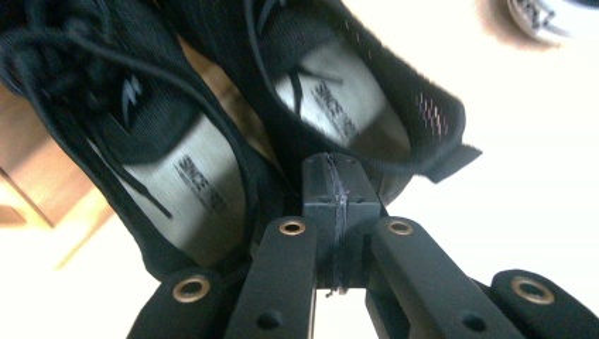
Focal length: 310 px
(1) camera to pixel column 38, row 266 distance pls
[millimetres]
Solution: 215 mm
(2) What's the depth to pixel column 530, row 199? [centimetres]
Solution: 21.2 cm
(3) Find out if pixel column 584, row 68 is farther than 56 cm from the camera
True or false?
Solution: False
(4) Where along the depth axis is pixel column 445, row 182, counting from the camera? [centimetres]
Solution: 21.6 cm
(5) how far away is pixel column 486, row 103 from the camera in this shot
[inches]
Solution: 8.9 in
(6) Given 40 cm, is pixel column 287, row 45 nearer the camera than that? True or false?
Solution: True
